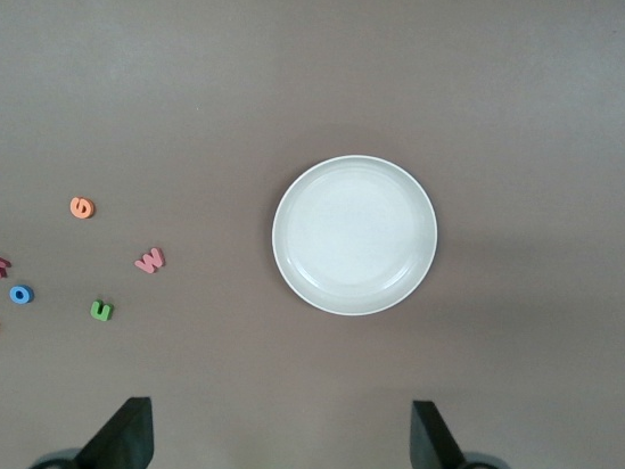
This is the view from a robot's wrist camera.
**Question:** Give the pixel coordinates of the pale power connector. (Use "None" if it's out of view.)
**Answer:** None

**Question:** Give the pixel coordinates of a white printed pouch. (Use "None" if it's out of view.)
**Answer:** None

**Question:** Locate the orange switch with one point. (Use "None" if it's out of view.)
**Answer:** None

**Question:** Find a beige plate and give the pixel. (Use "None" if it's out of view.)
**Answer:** (354,236)

